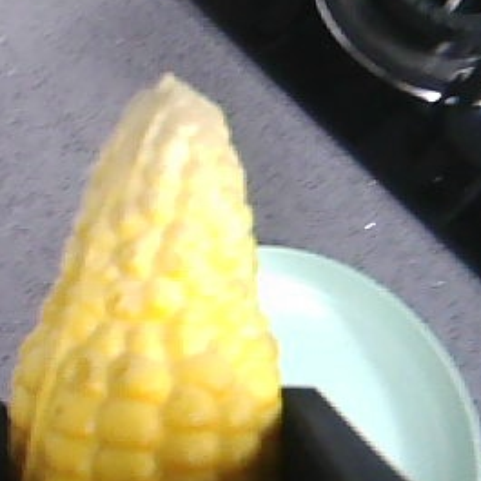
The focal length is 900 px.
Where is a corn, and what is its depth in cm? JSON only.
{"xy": [146, 394], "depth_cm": 9.7}
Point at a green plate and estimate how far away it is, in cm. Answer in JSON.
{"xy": [354, 343], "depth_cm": 47.4}
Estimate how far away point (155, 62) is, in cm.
55.3
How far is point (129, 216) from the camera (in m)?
0.103
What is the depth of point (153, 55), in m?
0.556
